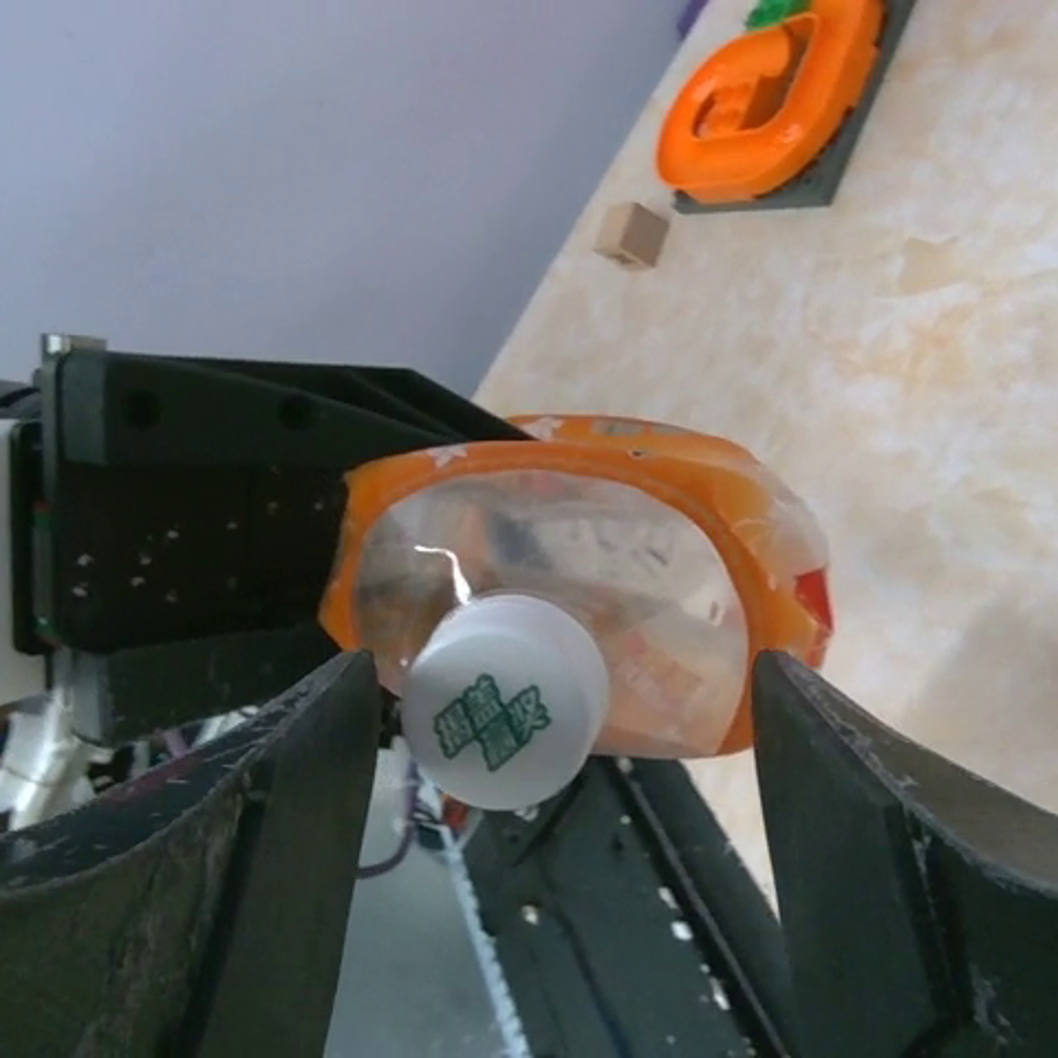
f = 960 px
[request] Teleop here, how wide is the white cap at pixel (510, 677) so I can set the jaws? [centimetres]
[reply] The white cap at pixel (510, 677) is roughly 2.9 centimeters across.
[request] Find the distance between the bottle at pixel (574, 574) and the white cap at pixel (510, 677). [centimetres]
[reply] Going straight from the bottle at pixel (574, 574) to the white cap at pixel (510, 677) covers 4.2 centimeters.
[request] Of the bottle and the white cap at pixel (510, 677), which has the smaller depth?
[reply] For the bottle versus the white cap at pixel (510, 677), closer to the camera is the white cap.
